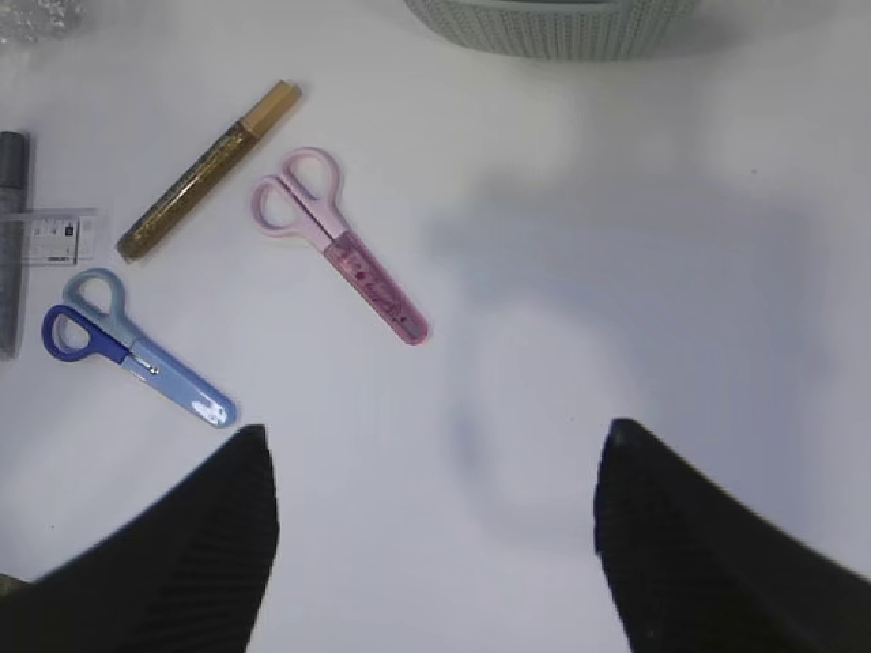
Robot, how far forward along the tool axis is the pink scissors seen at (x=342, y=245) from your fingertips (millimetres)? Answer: The remaining forward travel before the fingers are even with the pink scissors seen at (x=342, y=245) is 228 mm.
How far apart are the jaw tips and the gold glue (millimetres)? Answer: The distance separating the gold glue from the fingertips is 282 mm.
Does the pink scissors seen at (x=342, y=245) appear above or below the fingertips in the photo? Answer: The pink scissors seen at (x=342, y=245) appears above the fingertips in the photo.
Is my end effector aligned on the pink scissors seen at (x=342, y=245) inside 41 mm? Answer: No
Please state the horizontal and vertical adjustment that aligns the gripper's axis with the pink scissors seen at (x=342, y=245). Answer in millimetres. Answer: To line the gripper up with the pink scissors seen at (x=342, y=245) in its own frame, it should move 42 mm to the left and 44 mm down.
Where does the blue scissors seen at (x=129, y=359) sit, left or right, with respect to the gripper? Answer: In this image, the blue scissors seen at (x=129, y=359) sit on the gripper's left.
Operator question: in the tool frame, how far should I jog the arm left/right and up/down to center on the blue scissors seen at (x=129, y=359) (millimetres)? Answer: To center the blue scissors seen at (x=129, y=359) on the tool axis, the gripper moves 158 mm to the left and 105 mm down.
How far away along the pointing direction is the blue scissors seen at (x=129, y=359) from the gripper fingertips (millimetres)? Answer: The forward offset of the blue scissors seen at (x=129, y=359) from the gripper's fingertips along the gripper's axis is 221 mm.
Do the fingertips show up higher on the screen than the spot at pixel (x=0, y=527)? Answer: Yes.
